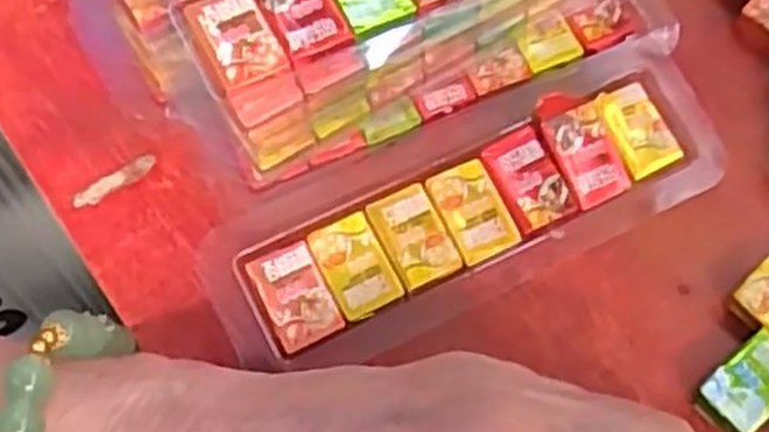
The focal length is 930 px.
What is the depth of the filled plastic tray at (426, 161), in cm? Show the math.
Endpoints: (221, 325), (693, 91)
Actual span ≈ 13.7 cm
Span in pixels = √((693 - 221)² + (325 - 91)²) = 527 px
Distance = focal length × actual span / span in pixels = 930 × 13.7 / 527 = 24.2 cm
